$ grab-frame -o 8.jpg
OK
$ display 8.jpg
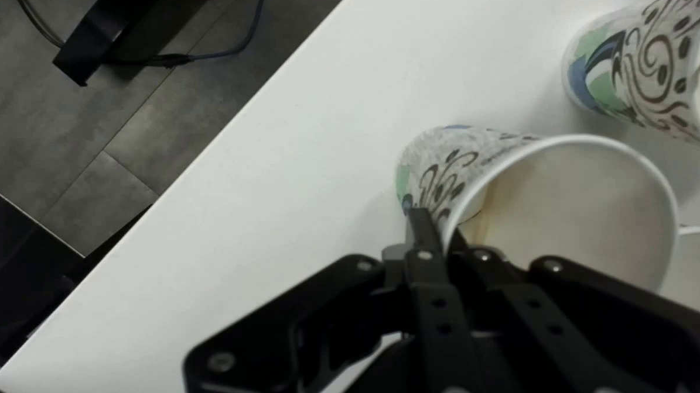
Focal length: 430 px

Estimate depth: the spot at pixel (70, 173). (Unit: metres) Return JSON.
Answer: {"estimate_m": 1.100}
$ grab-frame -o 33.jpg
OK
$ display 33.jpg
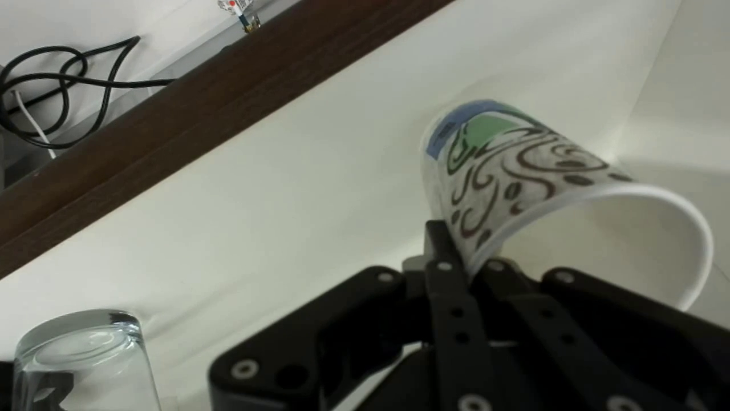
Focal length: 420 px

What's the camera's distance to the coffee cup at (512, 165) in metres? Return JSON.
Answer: {"estimate_m": 0.146}
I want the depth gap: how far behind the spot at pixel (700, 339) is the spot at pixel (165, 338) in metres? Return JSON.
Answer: {"estimate_m": 0.247}
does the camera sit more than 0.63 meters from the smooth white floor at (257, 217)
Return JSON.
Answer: {"estimate": false}
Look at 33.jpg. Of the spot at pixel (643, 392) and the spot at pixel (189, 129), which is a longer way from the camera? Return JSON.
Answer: {"estimate": "spot at pixel (189, 129)"}
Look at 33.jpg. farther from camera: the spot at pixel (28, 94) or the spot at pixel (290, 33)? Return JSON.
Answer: {"estimate": "spot at pixel (28, 94)"}
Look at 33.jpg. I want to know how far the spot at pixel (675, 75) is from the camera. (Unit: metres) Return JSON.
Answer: {"estimate_m": 0.309}
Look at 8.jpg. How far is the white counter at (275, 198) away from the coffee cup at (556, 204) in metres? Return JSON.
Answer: {"estimate_m": 0.164}
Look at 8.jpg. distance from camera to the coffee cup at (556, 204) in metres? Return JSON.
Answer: {"estimate_m": 0.197}
